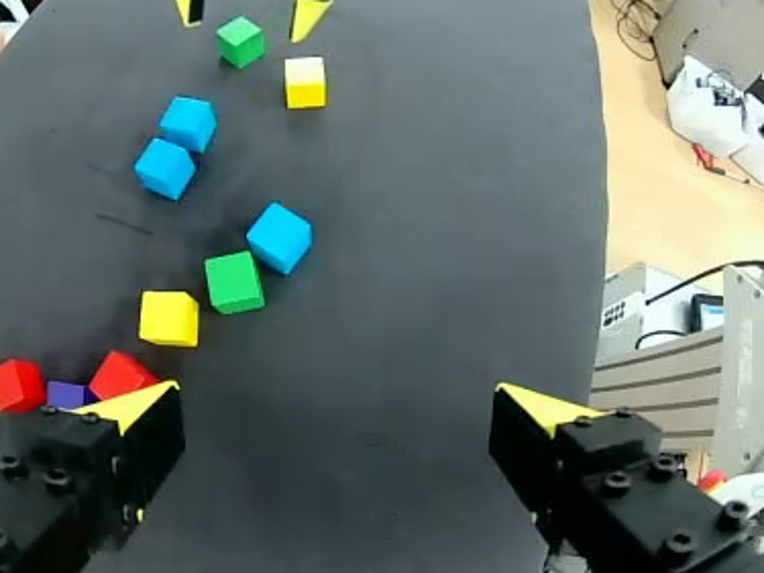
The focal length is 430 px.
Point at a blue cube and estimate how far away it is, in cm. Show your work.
Location: (282, 235)
Edges: (257, 220), (302, 254)
Span in the image = √((302 − 257)² + (254 − 220)²) = 56 px
Physical span ≈ 3.6 cm
Distance from the camera = focal length × physical span ÷ span in the image = 430 × 3.6 ÷ 56 = 27.6 cm
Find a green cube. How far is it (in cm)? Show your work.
Location: (231, 274)
Edges: (228, 256), (239, 310)
Span in the image = √((239 − 228)² + (310 − 256)²) = 55 px
Physical span ≈ 3.4 cm
Distance from the camera = focal length × physical span ÷ span in the image = 430 × 3.4 ÷ 55 = 26.6 cm
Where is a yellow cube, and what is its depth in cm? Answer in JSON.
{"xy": [168, 315], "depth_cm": 24.5}
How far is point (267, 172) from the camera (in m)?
0.318
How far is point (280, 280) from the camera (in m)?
0.287
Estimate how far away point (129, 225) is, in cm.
29.8
